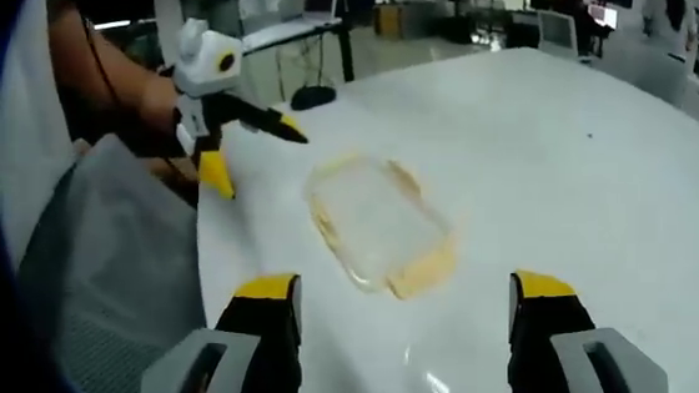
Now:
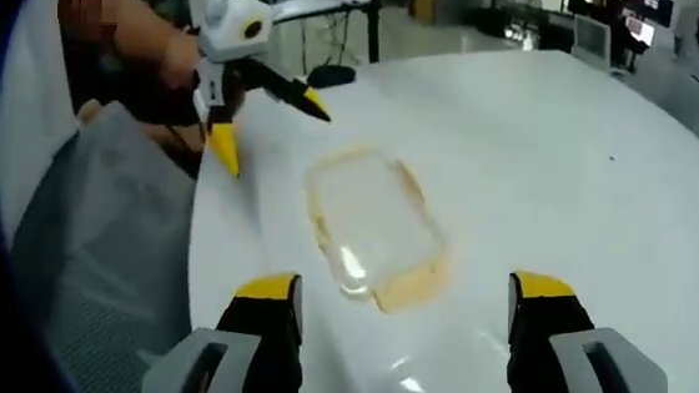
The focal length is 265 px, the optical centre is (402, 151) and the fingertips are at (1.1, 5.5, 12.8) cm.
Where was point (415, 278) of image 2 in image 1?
[427, 263]
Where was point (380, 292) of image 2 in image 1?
[394, 280]
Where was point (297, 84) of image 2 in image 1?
[272, 112]
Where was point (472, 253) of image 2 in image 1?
[476, 238]
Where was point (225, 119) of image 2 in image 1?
[212, 147]
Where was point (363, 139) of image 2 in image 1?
[354, 148]
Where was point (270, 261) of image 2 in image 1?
[269, 269]
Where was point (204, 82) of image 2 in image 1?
[185, 117]
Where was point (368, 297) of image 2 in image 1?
[383, 286]
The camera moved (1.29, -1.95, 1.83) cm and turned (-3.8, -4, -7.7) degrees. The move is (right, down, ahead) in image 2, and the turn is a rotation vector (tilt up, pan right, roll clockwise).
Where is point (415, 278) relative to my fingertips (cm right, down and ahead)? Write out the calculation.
In image 1: (427, 263)
Lens distortion: too large to triangulate
Depth: about 20.4 cm
Right of the camera: about 1.1 cm
Down from the camera: about 10.7 cm
Offset = (right, down, depth) - fingertips = (1.1, 10.7, 20.4) - (1.1, 5.5, 12.8) = (0.0, 5.2, 7.6) cm
Between the fingers? no
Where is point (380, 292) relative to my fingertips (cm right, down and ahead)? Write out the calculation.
In image 1: (394, 280)
Lens distortion: too large to triangulate
Depth: about 19.2 cm
Right of the camera: about -1.8 cm
Down from the camera: about 11.5 cm
Offset = (right, down, depth) - fingertips = (-1.8, 11.5, 19.2) - (1.1, 5.5, 12.8) = (-2.9, 6.0, 6.4) cm
Between the fingers? no
